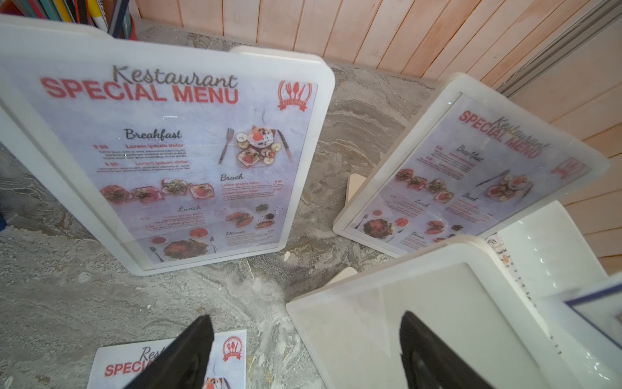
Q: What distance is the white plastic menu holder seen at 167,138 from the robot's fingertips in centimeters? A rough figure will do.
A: 12 cm.
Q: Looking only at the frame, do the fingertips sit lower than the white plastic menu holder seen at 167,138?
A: Yes.
